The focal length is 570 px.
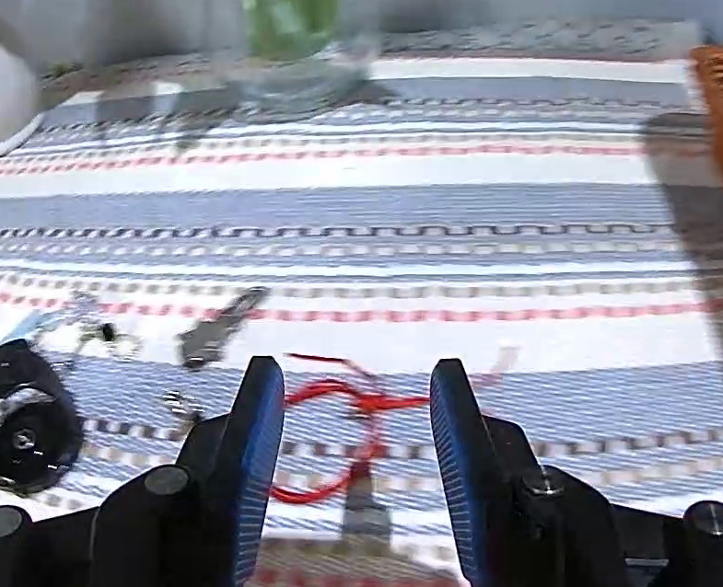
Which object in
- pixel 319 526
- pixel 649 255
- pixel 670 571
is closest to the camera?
pixel 670 571

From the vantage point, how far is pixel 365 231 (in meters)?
0.30

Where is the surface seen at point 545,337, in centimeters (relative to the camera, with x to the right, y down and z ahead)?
(8.4, 2.1, 25.0)

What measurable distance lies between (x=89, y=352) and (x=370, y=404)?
5.81 inches

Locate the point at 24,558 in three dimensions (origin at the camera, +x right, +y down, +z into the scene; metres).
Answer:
(-0.046, 0.038, 0.062)

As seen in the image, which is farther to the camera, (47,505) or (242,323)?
(242,323)

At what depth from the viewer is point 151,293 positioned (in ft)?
0.95

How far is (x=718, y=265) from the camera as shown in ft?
0.85

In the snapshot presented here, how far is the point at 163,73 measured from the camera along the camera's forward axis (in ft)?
1.49

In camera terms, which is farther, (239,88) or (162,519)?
(239,88)

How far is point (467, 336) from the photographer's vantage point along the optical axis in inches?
10.04

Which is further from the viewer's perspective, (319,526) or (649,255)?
(649,255)

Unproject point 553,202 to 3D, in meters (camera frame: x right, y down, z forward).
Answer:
(0.108, -0.049, 0.303)

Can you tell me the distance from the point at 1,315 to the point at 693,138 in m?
0.46

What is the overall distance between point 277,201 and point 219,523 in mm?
270

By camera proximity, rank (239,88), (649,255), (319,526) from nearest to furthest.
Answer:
(319,526), (649,255), (239,88)

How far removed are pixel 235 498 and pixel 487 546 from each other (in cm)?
3.7

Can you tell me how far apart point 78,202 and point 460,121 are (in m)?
0.26

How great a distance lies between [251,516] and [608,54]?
44.6 cm

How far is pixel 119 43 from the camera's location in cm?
48.0

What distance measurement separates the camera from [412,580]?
0.620 ft

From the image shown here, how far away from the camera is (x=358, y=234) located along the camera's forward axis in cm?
30.4

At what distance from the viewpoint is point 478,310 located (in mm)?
263
